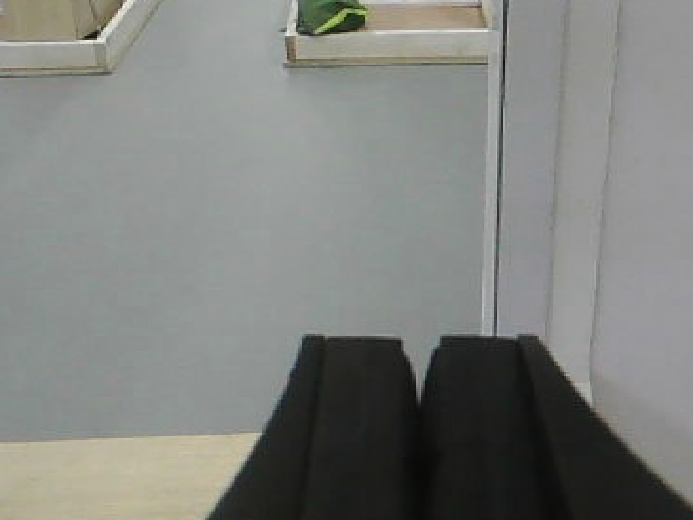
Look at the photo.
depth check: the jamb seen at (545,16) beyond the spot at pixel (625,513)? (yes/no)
yes

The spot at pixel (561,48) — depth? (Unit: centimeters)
48.2 cm

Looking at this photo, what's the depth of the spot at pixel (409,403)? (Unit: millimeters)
99 mm

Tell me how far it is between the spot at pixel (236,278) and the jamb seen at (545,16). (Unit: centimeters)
168.0 cm

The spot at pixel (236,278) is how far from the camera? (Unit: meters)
2.108 m

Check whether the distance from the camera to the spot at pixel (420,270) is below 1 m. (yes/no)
no

